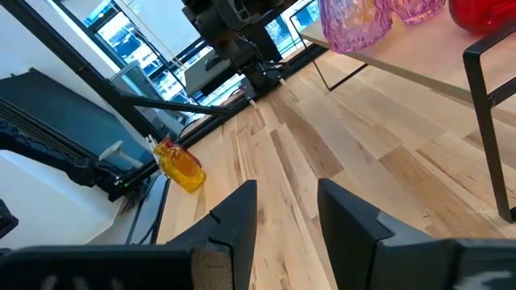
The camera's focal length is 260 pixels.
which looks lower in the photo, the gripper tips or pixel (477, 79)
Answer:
the gripper tips
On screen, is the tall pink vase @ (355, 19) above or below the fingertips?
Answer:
above
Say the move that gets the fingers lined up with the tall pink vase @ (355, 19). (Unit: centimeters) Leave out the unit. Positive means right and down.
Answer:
[8.5, -8.3]
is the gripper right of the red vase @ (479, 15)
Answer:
nope
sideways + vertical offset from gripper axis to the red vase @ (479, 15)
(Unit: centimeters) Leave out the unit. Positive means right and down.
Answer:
[15.2, -7.9]
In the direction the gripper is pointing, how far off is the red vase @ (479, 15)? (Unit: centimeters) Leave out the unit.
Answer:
12.2
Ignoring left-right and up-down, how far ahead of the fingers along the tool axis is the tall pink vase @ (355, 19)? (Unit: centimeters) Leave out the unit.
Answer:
20.5
